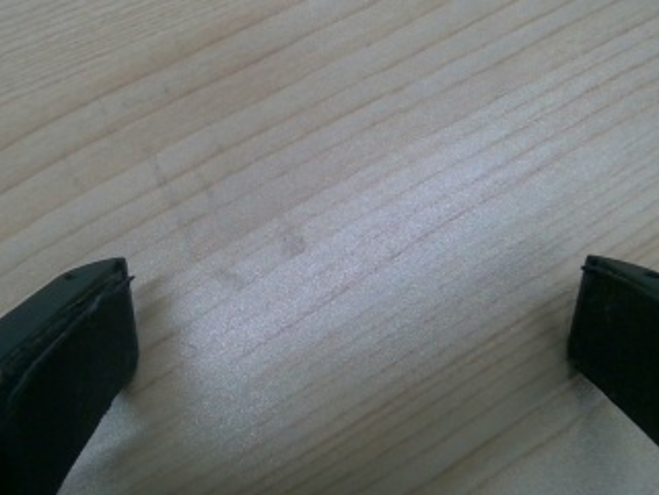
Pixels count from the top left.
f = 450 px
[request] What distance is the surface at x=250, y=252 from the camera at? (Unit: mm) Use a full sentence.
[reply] The z-distance from the camera to the surface at x=250, y=252 is 102 mm.
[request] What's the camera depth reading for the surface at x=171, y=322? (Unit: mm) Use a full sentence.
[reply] The picture puts the surface at x=171, y=322 at a depth of 96 mm.
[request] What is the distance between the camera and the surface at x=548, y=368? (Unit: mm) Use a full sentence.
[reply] The surface at x=548, y=368 has a depth from the camera of 98 mm.
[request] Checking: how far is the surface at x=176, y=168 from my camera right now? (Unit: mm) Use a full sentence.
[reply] As far as I can tell, the surface at x=176, y=168 is 107 mm from the camera.
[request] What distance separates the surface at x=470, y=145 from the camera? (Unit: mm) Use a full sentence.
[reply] The picture puts the surface at x=470, y=145 at a depth of 112 mm.
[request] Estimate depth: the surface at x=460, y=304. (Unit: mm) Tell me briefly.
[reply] The surface at x=460, y=304 sits 101 mm from the camera.
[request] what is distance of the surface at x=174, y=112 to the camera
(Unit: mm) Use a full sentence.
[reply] The camera's distance to the surface at x=174, y=112 comes out to 112 mm.
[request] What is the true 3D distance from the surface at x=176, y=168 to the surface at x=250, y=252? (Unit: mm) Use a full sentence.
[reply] The vector from the surface at x=176, y=168 to the surface at x=250, y=252 has a length of 29 mm.
